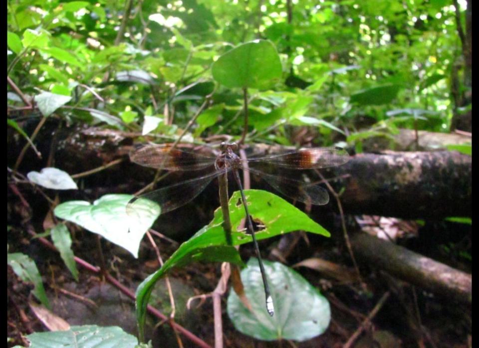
The camera sees the fallen log near (412, 267) at a depth of 32 cm.
The thin twig near (343, 227) lies at roughly 32 cm from the camera.
The image puts the green leaf near (215, 235) at a depth of 18 cm.
Ranking the point at (391, 204) and the point at (109, 291) by depth, the farther comes out as the point at (391, 204).
Relative to the camera, the point at (432, 183) sits at a depth of 31 cm.
